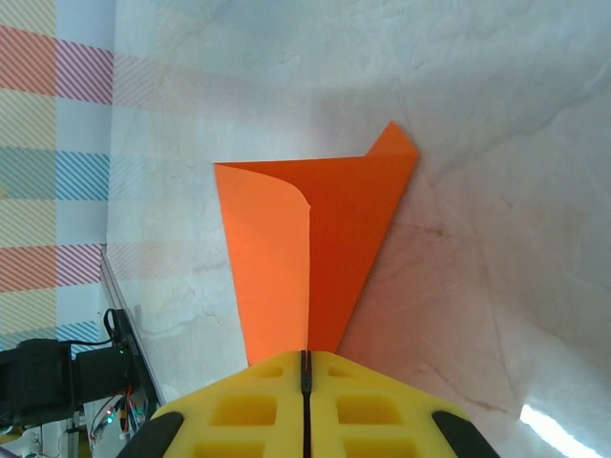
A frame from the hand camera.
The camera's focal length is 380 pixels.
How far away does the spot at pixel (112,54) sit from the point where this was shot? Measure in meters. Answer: 0.626 m
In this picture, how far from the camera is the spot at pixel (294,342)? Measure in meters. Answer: 0.162 m
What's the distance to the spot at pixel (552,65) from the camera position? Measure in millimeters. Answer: 95 mm
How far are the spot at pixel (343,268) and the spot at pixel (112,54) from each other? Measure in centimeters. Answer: 66.8 cm
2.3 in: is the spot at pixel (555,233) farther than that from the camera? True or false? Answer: true
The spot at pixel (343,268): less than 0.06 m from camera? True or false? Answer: false
